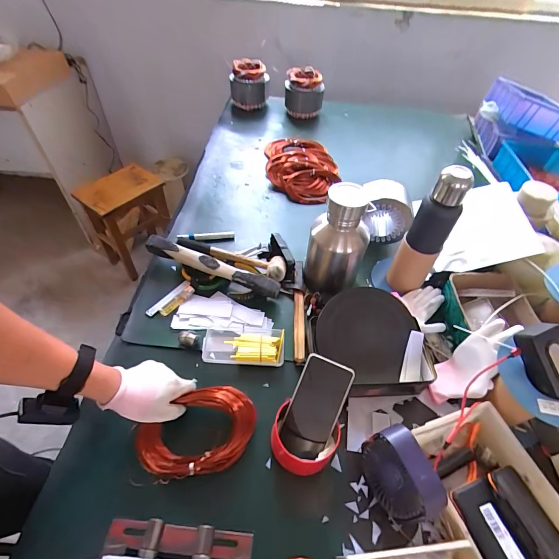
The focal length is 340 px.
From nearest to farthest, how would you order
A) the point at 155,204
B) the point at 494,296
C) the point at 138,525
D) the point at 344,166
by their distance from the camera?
the point at 138,525, the point at 494,296, the point at 344,166, the point at 155,204

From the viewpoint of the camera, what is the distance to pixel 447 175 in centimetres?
59.5

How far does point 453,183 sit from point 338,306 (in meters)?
0.298

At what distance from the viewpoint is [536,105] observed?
3.517 feet

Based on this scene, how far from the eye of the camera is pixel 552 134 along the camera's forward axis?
44.66 inches

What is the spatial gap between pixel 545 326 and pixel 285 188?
2.384ft

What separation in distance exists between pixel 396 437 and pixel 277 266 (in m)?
0.416

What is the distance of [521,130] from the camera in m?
1.158

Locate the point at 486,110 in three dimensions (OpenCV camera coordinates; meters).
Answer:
(0.746, -0.610, 1.222)

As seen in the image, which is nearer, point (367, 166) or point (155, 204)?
point (367, 166)

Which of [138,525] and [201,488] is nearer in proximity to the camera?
[138,525]

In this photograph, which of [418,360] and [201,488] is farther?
[418,360]

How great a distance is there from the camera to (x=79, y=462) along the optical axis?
0.511 meters

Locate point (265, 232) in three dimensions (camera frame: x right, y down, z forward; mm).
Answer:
(-38, -127, 904)

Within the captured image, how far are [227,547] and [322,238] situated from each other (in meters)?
0.527

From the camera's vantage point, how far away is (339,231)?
26.15 inches

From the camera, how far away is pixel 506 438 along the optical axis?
1.826 feet

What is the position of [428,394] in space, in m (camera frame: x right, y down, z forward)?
(0.283, 0.217, 0.641)

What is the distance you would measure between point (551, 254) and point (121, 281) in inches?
69.67

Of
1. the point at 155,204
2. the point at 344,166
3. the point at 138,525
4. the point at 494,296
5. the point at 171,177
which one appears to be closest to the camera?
the point at 138,525

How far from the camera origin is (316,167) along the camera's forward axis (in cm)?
107.2

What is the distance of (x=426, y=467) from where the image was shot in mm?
454

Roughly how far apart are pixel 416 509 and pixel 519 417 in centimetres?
27.4
